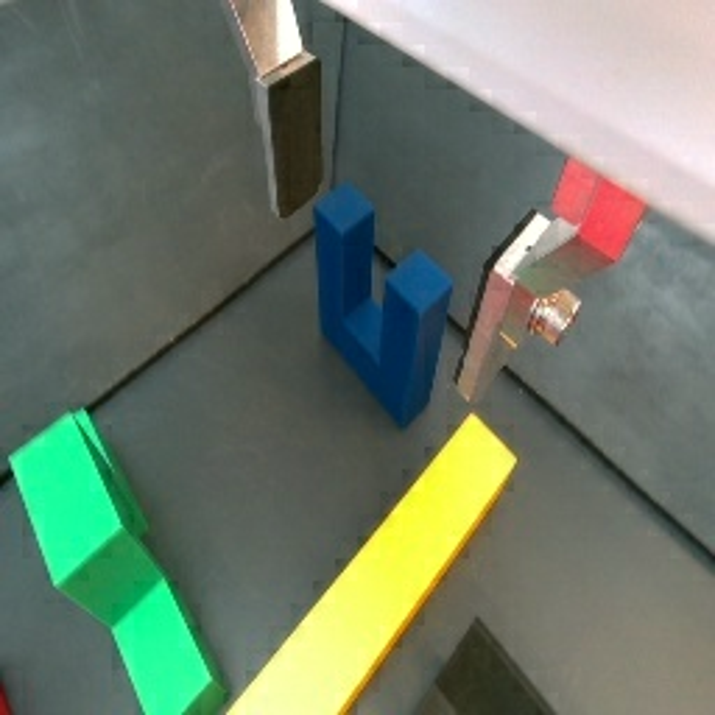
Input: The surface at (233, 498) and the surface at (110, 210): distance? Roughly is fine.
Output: 19 centimeters.
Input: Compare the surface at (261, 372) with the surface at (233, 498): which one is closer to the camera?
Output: The surface at (233, 498).
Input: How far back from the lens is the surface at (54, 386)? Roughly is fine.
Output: 32 centimeters.
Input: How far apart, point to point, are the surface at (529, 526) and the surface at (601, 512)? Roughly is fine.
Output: 5 centimeters.
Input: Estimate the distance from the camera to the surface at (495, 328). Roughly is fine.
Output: 11 centimeters.
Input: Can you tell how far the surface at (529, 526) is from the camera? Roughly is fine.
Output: 30 centimeters.
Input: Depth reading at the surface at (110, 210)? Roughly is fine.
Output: 33 centimeters.
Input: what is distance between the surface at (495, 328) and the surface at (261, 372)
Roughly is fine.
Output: 27 centimeters.
